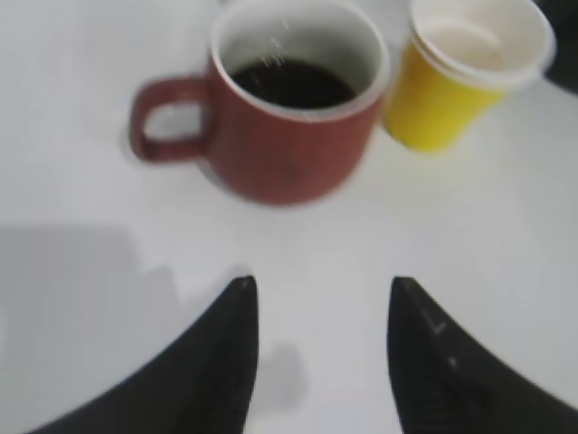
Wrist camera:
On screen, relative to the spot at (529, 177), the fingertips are lower.
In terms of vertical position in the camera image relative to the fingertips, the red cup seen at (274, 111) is further up.
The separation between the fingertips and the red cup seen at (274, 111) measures 8.7 cm.
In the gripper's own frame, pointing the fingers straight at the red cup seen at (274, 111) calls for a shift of 1.7 cm to the left and 3.3 cm up.
